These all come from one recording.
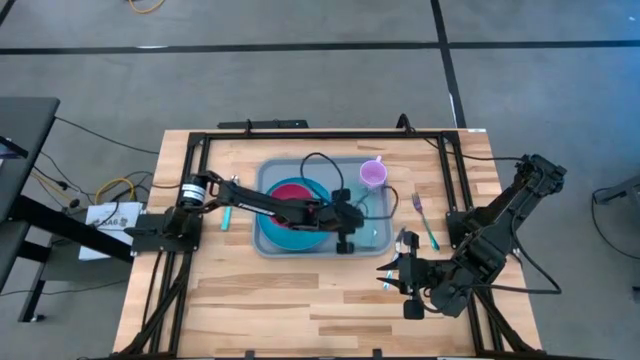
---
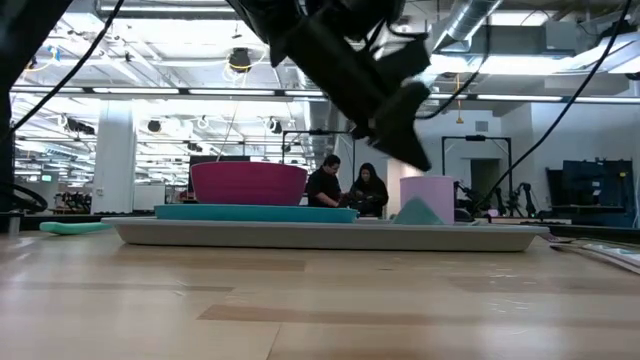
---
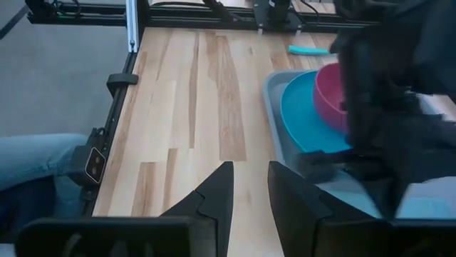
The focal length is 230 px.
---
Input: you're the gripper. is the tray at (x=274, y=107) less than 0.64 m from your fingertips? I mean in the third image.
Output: yes
